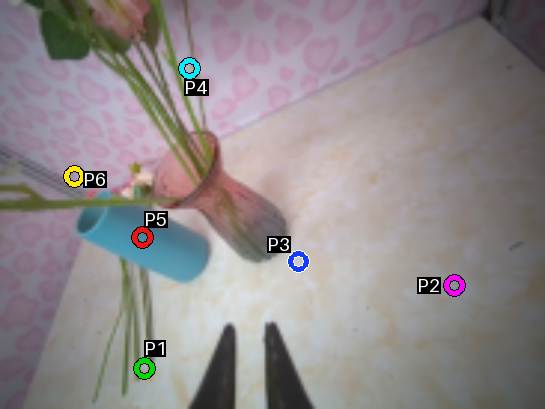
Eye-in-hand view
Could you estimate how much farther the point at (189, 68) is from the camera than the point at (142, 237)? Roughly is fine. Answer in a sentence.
That's about 16 centimeters.
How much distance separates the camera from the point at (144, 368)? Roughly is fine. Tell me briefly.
41 centimeters, roughly.
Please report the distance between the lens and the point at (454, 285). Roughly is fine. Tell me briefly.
Around 29 centimeters.
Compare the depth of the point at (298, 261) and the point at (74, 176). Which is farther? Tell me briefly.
Looks like the point at (74, 176).
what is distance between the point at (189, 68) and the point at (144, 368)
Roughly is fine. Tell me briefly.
Just about 58 centimeters.
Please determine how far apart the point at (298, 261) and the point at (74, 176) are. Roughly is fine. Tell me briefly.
Estimated: 82 centimeters.
